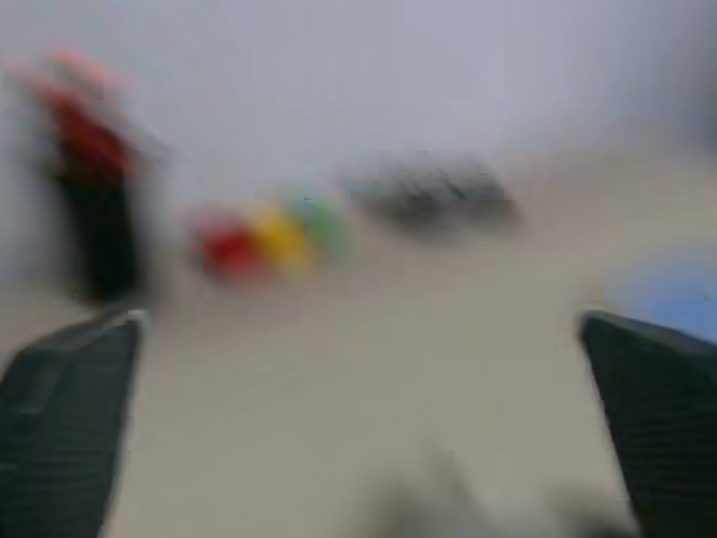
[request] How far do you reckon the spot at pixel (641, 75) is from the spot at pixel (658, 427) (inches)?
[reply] 35.9in
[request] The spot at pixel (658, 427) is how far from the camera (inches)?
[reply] 3.3in
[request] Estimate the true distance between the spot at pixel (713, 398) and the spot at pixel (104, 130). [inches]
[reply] 17.9in
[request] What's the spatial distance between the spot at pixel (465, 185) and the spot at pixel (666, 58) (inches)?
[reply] 14.8in
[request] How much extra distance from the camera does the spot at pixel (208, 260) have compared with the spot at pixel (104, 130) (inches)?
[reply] 4.7in
